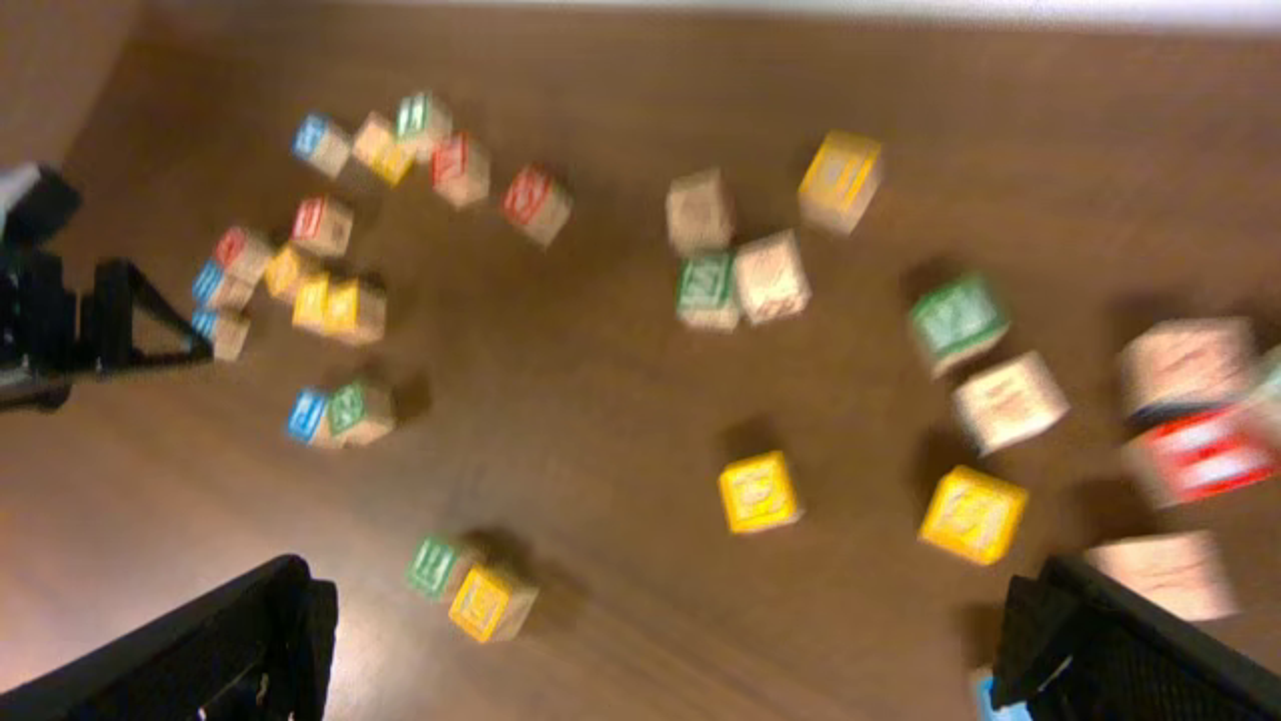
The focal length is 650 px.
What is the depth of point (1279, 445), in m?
0.273
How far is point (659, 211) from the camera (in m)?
0.432
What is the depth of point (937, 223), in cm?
35.9
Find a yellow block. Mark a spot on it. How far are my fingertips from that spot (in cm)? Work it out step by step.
Where the fingertips would meet: pixel (633, 597), depth: about 9.5 cm
Yellow block: pixel (975, 507), depth: about 28.7 cm
Ahead = object depth - fingertip depth = 28.7 - 9.5 = 19.2 cm
Right of the fingertips: about 15.2 cm
Down from the fingertips: about 3.1 cm
Straight-line distance = sqrt(ahead^2 + right^2 + down^2) = sqrt(19.2^2 + 15.2^2 + 3.1^2) = 24.7 cm
